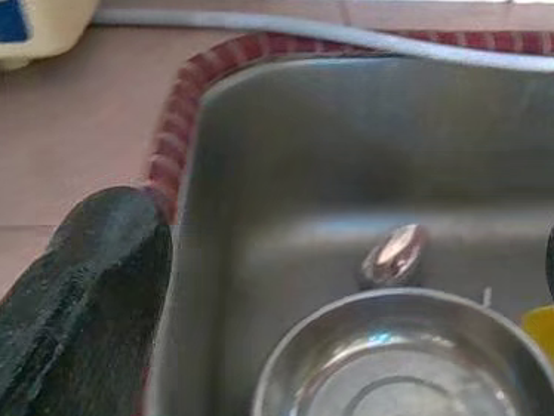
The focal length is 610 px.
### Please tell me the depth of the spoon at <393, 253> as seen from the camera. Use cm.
41.7

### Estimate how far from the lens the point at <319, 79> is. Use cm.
38.6

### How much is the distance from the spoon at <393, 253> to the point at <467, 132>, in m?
0.101

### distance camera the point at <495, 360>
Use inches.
13.8

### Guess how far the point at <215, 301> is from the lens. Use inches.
14.0

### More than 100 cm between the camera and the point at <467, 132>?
No

